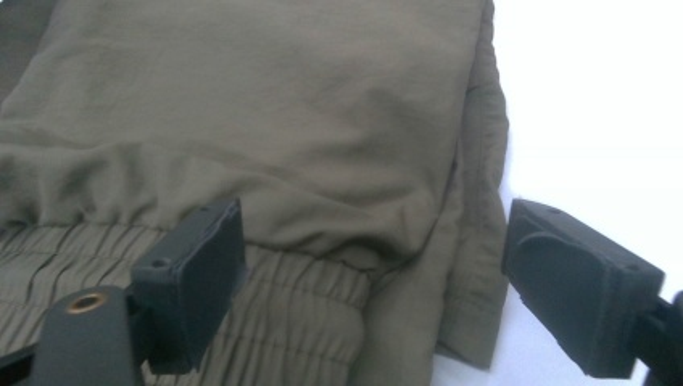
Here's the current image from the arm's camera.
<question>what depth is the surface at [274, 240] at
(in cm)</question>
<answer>11.7</answer>
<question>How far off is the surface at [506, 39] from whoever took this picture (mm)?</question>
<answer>189</answer>
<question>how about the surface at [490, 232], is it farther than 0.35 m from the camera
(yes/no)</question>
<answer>no</answer>
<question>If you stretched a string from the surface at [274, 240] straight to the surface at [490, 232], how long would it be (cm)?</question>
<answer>8.5</answer>
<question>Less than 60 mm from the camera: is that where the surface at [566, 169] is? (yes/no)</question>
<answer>no</answer>
